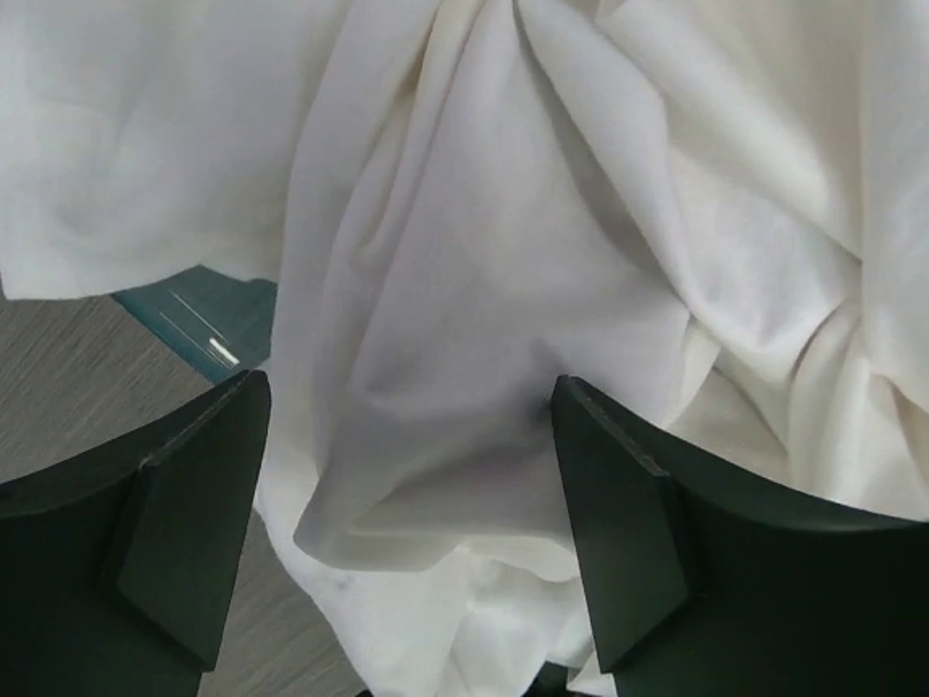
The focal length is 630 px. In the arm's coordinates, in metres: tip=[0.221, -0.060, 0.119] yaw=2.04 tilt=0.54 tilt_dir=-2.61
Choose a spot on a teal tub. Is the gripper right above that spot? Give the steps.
Teal tub: at (192, 315)
Going straight down, the gripper lands at: (406, 385)
Offset right in the image ≈ -0.094 m
Offset up in the image ≈ -0.021 m, ignoring height (the point only appears above the landing spot because of the viewpoint)
Image right, in the arm's axes = (cos(yaw), sin(yaw)) = (cos(2.04), sin(2.04)) = (-0.452, 0.892)
Image up, in the arm's axes = (-sin(yaw), cos(yaw)) = (-0.892, -0.452)
Move = offset right × image right + offset up × image up = -0.094 × (-0.452, 0.892) + (-0.021) × (-0.892, -0.452) = (0.061, -0.074) m
Goal = tip + move = (0.221, -0.060) + (0.061, -0.074) = (0.282, -0.134) m
Length of the move = √(0.061² + (-0.074)²) = 0.096 m
Lined up (within 0.02 m)? 0.096 ≥ 0.02, so no
